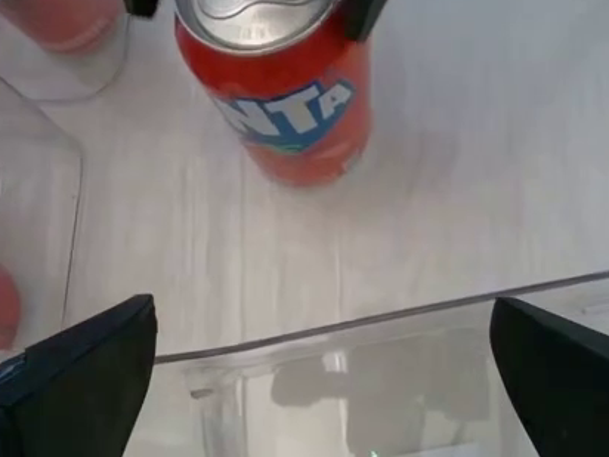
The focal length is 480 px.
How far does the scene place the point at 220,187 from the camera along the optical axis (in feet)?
0.860

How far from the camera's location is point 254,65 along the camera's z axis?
139 millimetres

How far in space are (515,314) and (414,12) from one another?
218 millimetres

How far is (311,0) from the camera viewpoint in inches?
5.41

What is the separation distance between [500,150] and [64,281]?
245 mm

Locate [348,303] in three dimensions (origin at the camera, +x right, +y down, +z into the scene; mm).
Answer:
(21, 38, 240)

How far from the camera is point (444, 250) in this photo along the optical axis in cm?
23.9

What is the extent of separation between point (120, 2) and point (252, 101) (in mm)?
195

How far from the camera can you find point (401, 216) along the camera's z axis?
24.5cm

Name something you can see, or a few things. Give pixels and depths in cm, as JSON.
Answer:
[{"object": "orange-red can", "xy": [277, 76], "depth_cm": 14.2}, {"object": "pale whitish tabletop", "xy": [558, 114], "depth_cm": 24.5}]

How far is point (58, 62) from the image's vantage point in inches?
11.61

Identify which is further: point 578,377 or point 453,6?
point 453,6

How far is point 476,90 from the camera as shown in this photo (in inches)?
9.97

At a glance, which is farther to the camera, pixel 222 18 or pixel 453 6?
pixel 453 6

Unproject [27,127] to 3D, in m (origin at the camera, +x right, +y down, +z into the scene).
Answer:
(-0.175, -0.063, 0.288)

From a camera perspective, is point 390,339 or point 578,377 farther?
point 390,339

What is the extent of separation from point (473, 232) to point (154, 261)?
0.166m

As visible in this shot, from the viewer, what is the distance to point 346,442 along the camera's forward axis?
8.91 inches
